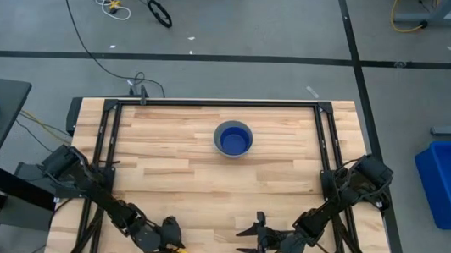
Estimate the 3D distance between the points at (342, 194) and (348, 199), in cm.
1.8
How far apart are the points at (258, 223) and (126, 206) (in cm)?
41.3
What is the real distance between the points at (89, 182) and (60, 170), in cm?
7.3
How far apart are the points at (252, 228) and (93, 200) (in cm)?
48.4
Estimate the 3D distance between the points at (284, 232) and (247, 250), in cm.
13.1
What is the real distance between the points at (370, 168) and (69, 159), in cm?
73.7
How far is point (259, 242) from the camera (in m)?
0.786
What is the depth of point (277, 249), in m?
0.825
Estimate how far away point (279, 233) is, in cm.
82.6
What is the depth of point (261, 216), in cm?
87.0
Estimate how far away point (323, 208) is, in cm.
73.8
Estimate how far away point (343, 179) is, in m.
0.879
